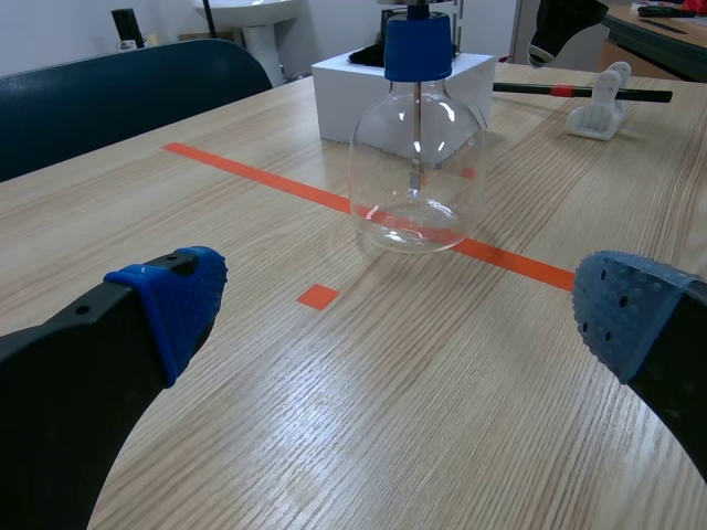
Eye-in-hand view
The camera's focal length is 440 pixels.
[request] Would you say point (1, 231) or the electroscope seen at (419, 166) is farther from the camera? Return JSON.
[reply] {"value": "point (1, 231)"}
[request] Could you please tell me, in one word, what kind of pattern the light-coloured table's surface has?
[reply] Woodgrain
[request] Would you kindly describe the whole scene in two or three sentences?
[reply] A clear, round glass vessel with a blue top and a rod inside stands on a light wooden table marked with orange-red tape. Behind it are a white box and a black rod with a red band near a small white stand, while a dark chair back and part of a white basin are visible in the background. Two dark gripper fingers with blue, bumpy tips reach in from the left and right edges.
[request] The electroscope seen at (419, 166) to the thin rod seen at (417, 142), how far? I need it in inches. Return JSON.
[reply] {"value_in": 0.5}
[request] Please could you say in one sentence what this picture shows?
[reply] The picture shows a robot gripper's two blue-tipped fingers open over a wooden table, with a round glass vessel with a blue top standing beyond them.
